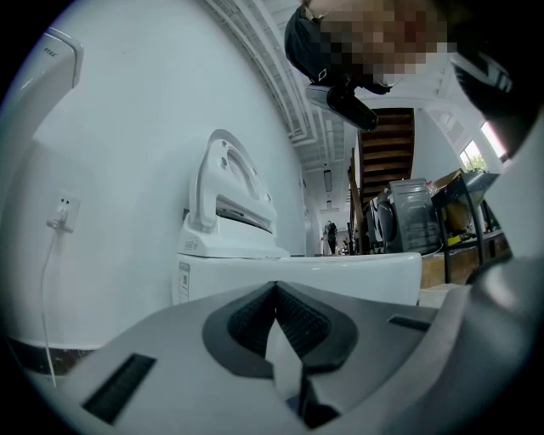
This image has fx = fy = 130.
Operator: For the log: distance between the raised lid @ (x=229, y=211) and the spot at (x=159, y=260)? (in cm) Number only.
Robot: 28.3
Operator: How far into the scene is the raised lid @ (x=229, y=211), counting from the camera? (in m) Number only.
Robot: 0.366
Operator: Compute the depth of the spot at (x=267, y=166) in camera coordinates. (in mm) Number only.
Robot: 1181
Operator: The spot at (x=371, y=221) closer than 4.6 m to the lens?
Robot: Yes.
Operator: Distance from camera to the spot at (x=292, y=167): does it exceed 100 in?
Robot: No.
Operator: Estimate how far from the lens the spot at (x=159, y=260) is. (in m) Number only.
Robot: 0.321
